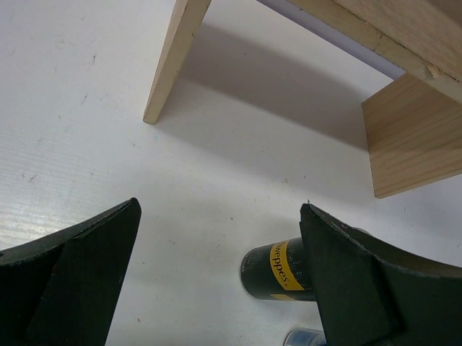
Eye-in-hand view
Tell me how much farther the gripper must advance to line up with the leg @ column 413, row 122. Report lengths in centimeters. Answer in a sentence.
In the gripper's forward direction, the gap from the tips to the leg @ column 413, row 122 measures 26.5 cm.
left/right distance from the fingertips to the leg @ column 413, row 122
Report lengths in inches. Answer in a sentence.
Measured left/right from the fingertips, the leg @ column 413, row 122 sits 11.4 in right.
